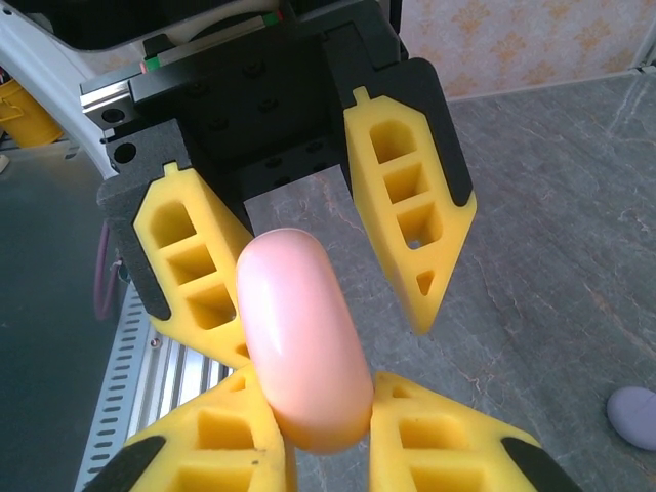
Estimate the offset from the camera to the lilac puck in mm, expressed along x right, y down, z forward.
Answer: (254, 145, 332)
